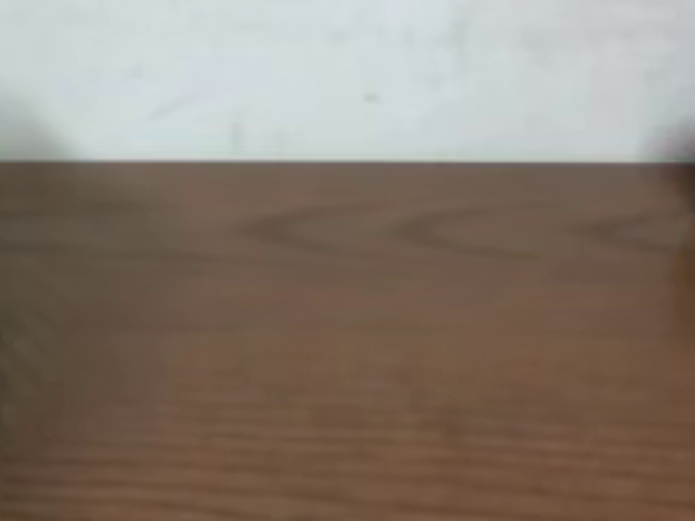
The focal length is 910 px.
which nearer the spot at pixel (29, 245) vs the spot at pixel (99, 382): The spot at pixel (99, 382)
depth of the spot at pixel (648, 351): 42.2 cm
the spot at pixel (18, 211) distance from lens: 53.7 cm
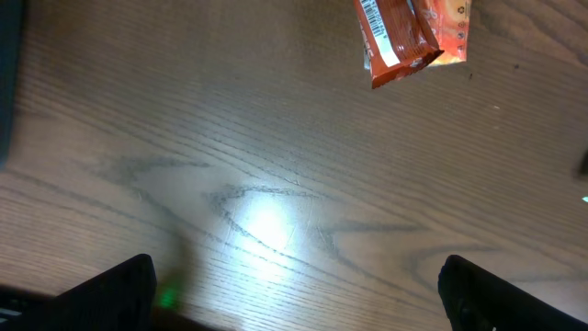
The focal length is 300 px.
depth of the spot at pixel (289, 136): 26.9 cm
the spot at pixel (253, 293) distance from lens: 32.4 cm
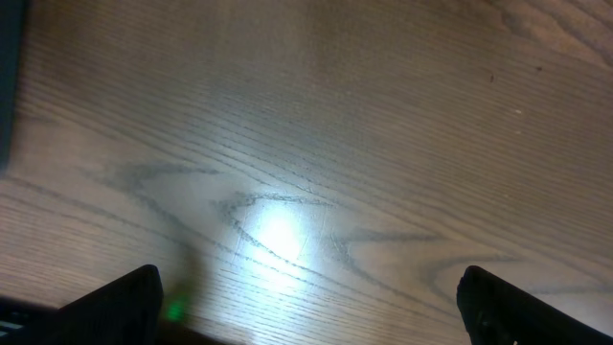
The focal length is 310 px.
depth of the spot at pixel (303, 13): 23.4 cm
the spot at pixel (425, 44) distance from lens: 24.2 cm
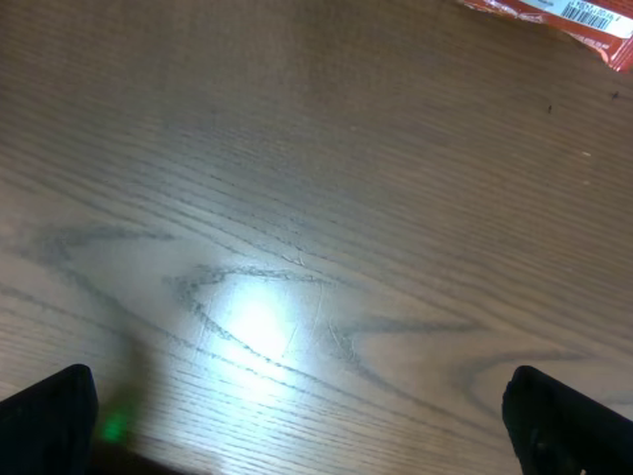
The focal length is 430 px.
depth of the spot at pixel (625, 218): 28.3 cm
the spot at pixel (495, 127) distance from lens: 26.0 cm
